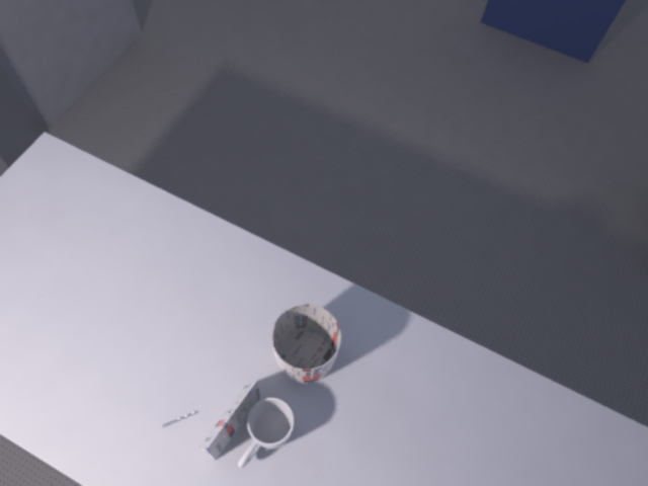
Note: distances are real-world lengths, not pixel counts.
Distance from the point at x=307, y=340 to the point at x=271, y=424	154 millimeters
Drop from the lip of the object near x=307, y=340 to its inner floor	106 millimeters
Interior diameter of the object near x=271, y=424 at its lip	65 millimeters
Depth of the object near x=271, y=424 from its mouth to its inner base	60 millimeters
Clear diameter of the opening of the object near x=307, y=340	105 millimeters
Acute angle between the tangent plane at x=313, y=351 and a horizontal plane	0 deg
